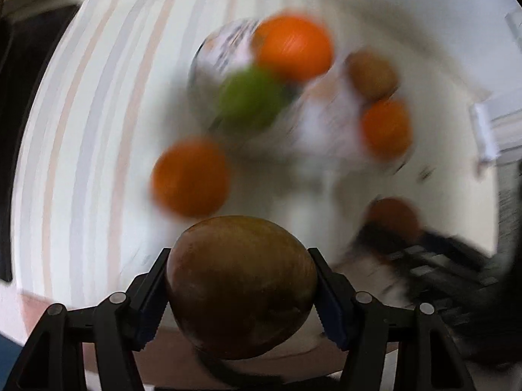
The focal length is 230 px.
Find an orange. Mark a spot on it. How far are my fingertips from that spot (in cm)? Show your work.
Where the fingertips would meet: at (238, 250), depth ≈ 13.1 cm
Orange: at (190, 176), depth ≈ 16.2 cm
Ahead = object depth - fingertip depth = 16.2 - 13.1 = 3.1 cm
Right of the fingertips ≈ -3.4 cm
Down from the fingertips ≈ -4.4 cm
Total distance = sqrt(ahead^2 + right^2 + down^2) = sqrt(3.1^2 + (-3.4)^2 + (-4.4)^2) = 6.4 cm
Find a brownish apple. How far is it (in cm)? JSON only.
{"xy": [242, 280], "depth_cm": 7.8}
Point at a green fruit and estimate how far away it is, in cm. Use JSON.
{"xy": [251, 99], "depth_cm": 16.8}
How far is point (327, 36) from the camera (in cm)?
16.7
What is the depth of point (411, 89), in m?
0.280
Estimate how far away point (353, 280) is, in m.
0.228
